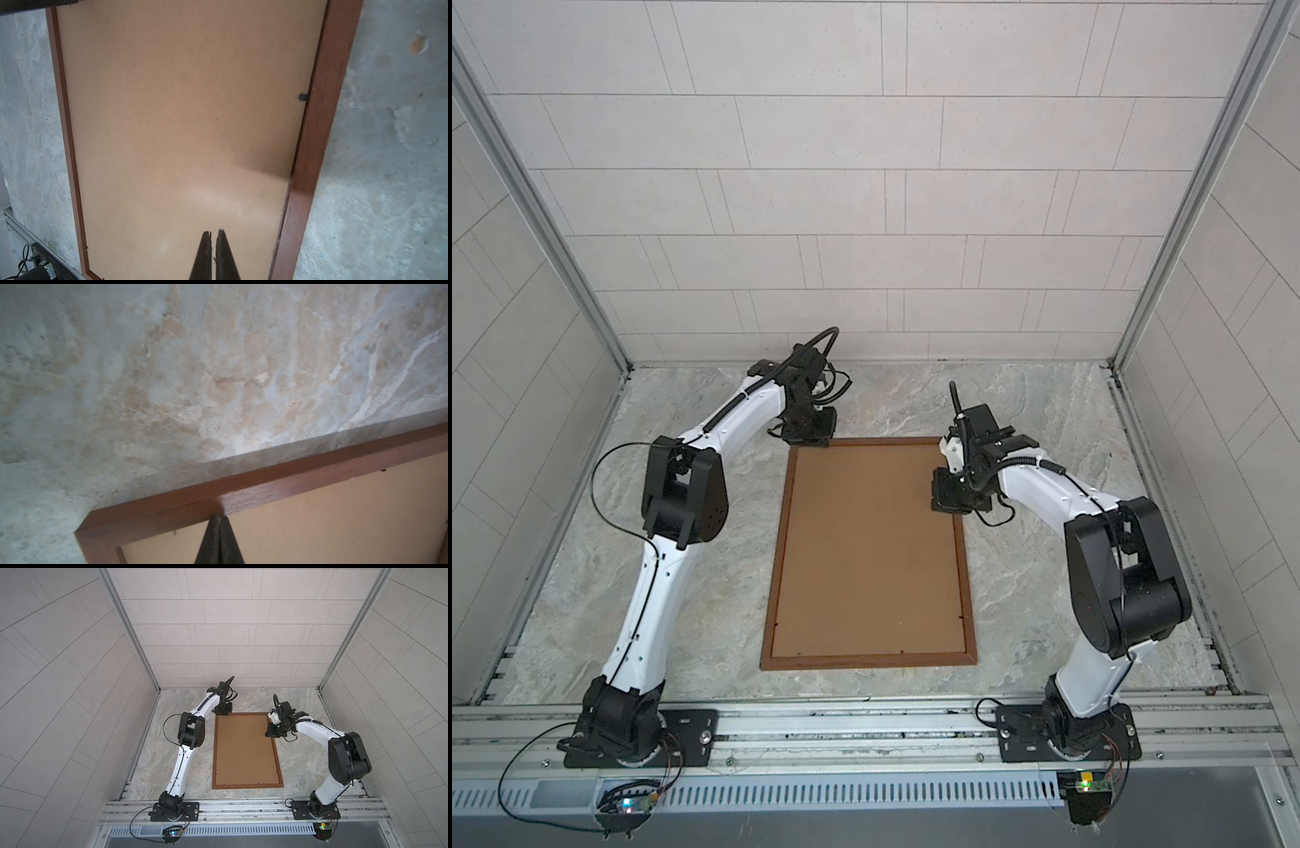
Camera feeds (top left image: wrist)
Question: The backing board at pixel (181,109): how far in front of the fingers, along the direction the hand points (m)? No need to be exact.
Answer: 0.10

Question: Determine the left-right offset of the backing board at pixel (181,109) from the fingertips. I need it in m. No need to be exact. Count right as positive.
Answer: -0.03

Question: image from the wrist: is it up or down to get on the backing board at pixel (181,109)
Answer: up

